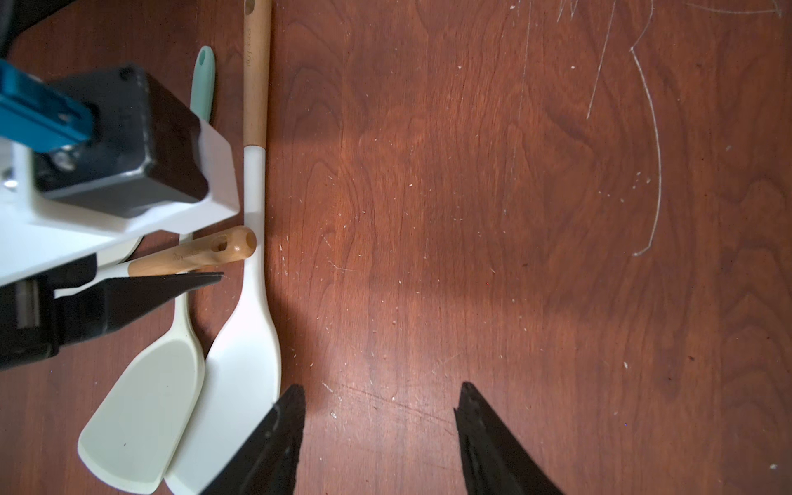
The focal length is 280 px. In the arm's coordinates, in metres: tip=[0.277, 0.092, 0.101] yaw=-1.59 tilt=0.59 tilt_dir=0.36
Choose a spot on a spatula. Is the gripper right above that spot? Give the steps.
Spatula: at (240, 392)
Where the gripper would land: (417, 336)
Error right in the image ≈ -0.122 m
Error up in the image ≈ -0.041 m
Image right, in the arm's axes = (cos(yaw), sin(yaw)) = (cos(-1.59), sin(-1.59)) = (-0.019, -1.000)
Image up, in the arm's axes = (-sin(yaw), cos(yaw)) = (1.000, -0.019)
Move = error right × image right + error up × image up = -0.122 × (-0.019, -1.000) + (-0.041) × (1.000, -0.019) = (-0.039, 0.123) m
Target = tip + move = (0.277, 0.092) + (-0.039, 0.123) = (0.238, 0.215) m
Length of the move = √((-0.039)² + 0.123²) = 0.129 m
Lined up (within 0.02 m)? 0.129 ≥ 0.02, so no
